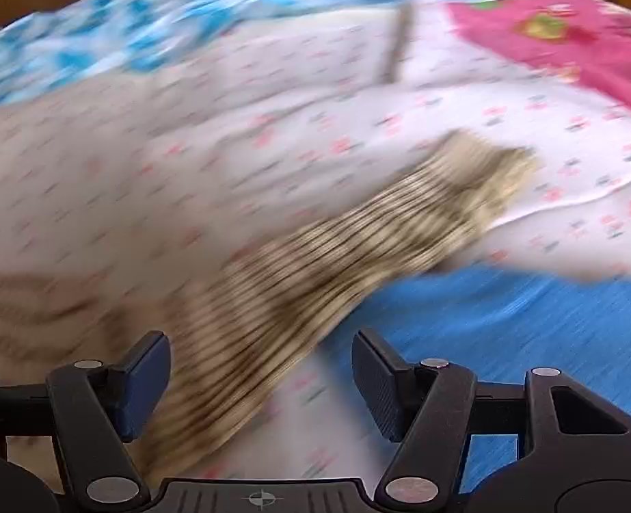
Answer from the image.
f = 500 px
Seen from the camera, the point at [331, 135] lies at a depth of 38 centimeters.
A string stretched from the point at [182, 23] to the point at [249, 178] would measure 42 centimeters.
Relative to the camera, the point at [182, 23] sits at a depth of 66 centimeters.
